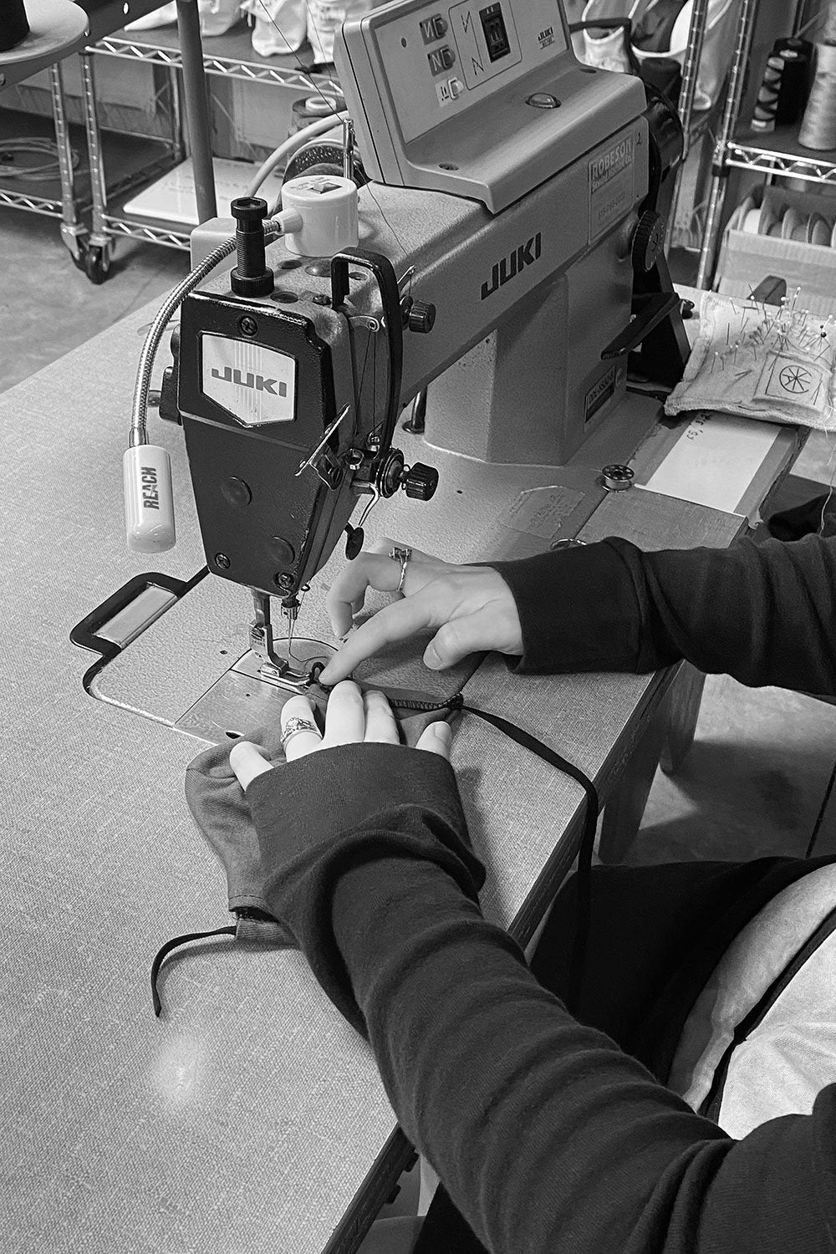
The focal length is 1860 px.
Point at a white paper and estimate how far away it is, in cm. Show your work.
Pixel: (715, 461)
Edges: (649, 491), (777, 425)
Size in pixels = sqrt((777 - 649)**2 + (491 - 425)**2) = 144 px
Real size ~ 10.2 cm
Depth = focal length * real size / size in pixels = 1860 * 10.2 / 144 = 131.8 cm
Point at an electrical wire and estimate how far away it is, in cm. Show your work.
Pixel: (291, 150)
Edges: (245, 192), (344, 109)
Size in pixels = sqrt((344 - 245)**2 + (192 - 109)**2) = 129 px
Real size ~ 9.0 cm
Depth = focal length * real size / size in pixels = 1860 * 9.0 / 129 = 129.8 cm
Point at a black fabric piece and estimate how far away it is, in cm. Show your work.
Pixel: (582, 849)
Edges: (507, 719), (574, 1010)
Size in pixels = sqrt((574 - 507)**2 + (1010 - 719)**2) = 299 px
Real size ~ 17.3 cm
Depth = focal length * real size / size in pixels = 1860 * 17.3 / 299 = 107.6 cm
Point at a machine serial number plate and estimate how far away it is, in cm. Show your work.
Pixel: (610, 186)
Edges: (593, 242), (622, 135)
Size in pixels = sqrt((622 - 593)**2 + (242 - 135)**2) = 111 px
Real size ~ 7.5 cm
Depth = focal length * real size / size in pixels = 1860 * 7.5 / 111 = 125.7 cm
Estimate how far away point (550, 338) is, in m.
1.260
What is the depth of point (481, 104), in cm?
119.4
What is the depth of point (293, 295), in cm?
99.6
